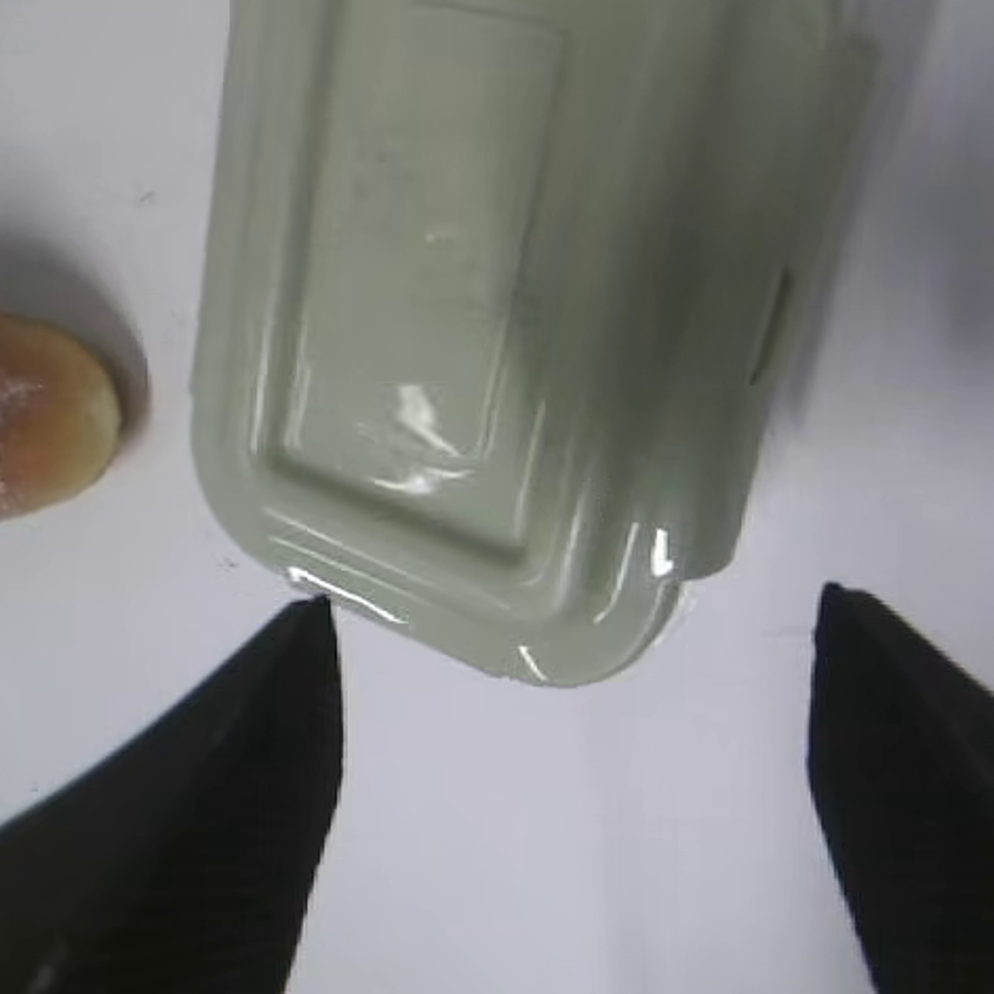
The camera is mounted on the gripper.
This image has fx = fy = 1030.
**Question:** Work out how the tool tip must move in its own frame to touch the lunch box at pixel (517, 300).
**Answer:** 0.7 cm to the left; 2.8 cm up; 5.6 cm forward

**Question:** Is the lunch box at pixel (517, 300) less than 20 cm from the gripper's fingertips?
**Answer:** yes

